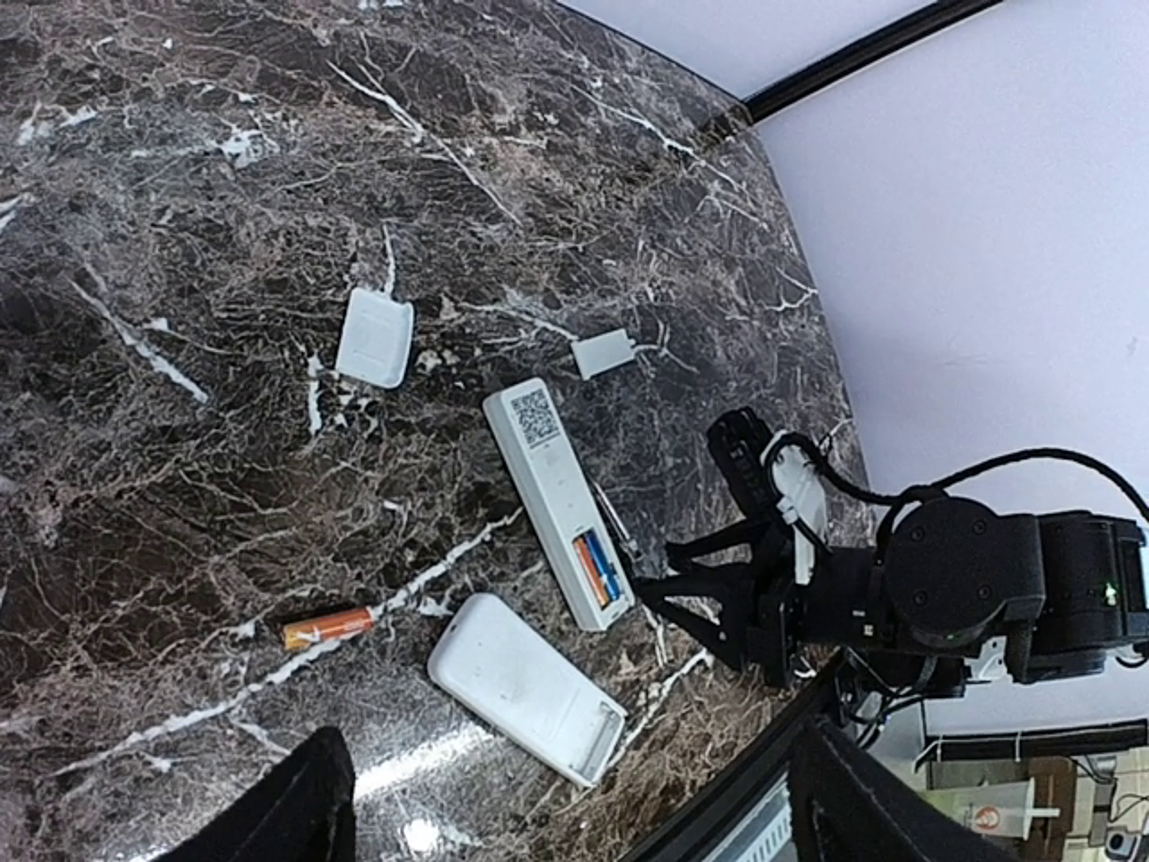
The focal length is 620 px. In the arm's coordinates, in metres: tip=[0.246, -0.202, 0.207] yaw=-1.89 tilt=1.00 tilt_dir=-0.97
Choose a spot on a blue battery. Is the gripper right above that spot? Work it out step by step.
Blue battery: at (593, 537)
Going straight down, the gripper lands at: (257, 668)
Gap right in the image ≈ 0.183 m
Gap up in the image ≈ 0.075 m
Image right, in the arm's axes = (cos(yaw), sin(yaw)) = (cos(-1.89), sin(-1.89)) = (-0.314, -0.949)
Image up, in the arm's axes = (-sin(yaw), cos(yaw)) = (0.949, -0.314)
Move = gap right · image right + gap up · image up = 0.183 · (-0.314, -0.949) + 0.075 · (0.949, -0.314) = (0.014, -0.197) m
New position = tip + move = (0.246, -0.202) + (0.014, -0.197) = (0.260, -0.399) m
Distance to move = √(0.014² + (-0.197)²) = 0.197 m
Lined up (within 0.02 m)? 0.197 ≥ 0.02, so no
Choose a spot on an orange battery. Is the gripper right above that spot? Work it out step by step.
Orange battery: at (309, 633)
Going straight down, the gripper lands at: (257, 668)
Gap right in the image ≈ 0.022 m
Gap up in the image ≈ 0.018 m
Image right, in the arm's axes = (cos(yaw), sin(yaw)) = (cos(-1.89), sin(-1.89)) = (-0.314, -0.949)
Image up, in the arm's axes = (-sin(yaw), cos(yaw)) = (0.949, -0.314)
Move = gap right · image right + gap up · image up = 0.022 · (-0.314, -0.949) + 0.018 · (0.949, -0.314) = (0.010, -0.027) m
New position = tip + move = (0.246, -0.202) + (0.010, -0.027) = (0.256, -0.229) m
Distance to move = √(0.010² + (-0.027)²) = 0.029 m
Lined up (within 0.02 m)? 0.029 ≥ 0.02, so no
